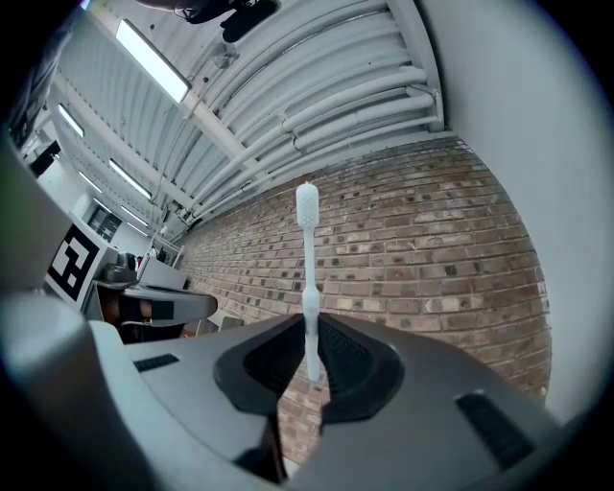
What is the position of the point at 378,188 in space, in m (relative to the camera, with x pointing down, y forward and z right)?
(-0.310, 0.727, 0.368)

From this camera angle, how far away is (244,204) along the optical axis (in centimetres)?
162.1

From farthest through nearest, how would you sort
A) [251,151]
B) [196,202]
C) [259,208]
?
1. [196,202]
2. [259,208]
3. [251,151]

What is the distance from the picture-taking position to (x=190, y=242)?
91.08 inches

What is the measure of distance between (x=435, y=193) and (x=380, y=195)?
0.887 feet

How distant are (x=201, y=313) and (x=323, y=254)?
23.12 inches

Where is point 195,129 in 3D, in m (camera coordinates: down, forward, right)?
(-1.363, 1.173, -1.371)

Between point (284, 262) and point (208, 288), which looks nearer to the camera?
point (284, 262)

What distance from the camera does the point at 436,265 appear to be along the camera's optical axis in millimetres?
419

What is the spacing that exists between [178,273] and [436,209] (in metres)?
2.245

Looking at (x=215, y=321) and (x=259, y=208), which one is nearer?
(x=215, y=321)

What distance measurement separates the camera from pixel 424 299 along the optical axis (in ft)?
1.291

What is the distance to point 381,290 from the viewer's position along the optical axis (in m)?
0.485

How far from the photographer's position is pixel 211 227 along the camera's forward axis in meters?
1.915

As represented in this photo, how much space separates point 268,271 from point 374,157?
1.035m

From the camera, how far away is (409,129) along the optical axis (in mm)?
791

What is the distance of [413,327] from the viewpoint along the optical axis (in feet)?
1.216
